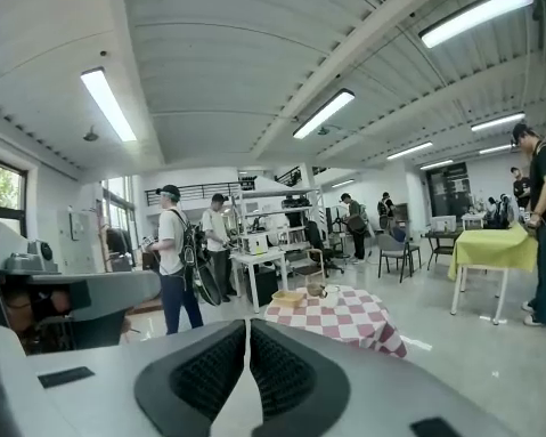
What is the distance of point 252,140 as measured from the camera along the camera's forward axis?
328.8 centimetres

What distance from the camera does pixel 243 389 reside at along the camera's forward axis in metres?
1.02

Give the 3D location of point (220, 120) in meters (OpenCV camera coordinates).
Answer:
(-0.768, -1.526, 2.384)

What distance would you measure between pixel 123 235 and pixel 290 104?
4908mm

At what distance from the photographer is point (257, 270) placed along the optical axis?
254.6 cm

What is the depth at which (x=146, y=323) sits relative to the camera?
180.6 cm

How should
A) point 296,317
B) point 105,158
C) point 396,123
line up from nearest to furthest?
point 296,317 → point 105,158 → point 396,123

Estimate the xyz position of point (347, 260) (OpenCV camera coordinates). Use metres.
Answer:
(1.871, 1.030, 4.130)

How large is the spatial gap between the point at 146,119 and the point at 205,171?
5808mm

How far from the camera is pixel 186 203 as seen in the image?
21.934 feet

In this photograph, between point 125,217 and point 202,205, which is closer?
point 125,217

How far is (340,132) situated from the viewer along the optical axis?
11.282 feet

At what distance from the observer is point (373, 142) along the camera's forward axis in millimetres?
3928

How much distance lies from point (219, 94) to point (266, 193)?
2049 mm

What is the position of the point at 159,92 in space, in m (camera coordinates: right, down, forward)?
(-1.260, -1.494, 1.493)

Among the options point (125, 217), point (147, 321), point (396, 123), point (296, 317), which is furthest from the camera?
point (125, 217)

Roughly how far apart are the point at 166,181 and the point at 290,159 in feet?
18.33

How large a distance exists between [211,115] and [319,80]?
5.019ft

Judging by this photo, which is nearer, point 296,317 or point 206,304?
point 296,317

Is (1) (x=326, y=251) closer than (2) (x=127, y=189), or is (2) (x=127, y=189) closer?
(1) (x=326, y=251)

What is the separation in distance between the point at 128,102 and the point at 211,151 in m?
2.12

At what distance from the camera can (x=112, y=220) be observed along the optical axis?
3.84 metres

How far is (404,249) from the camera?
2.33 m
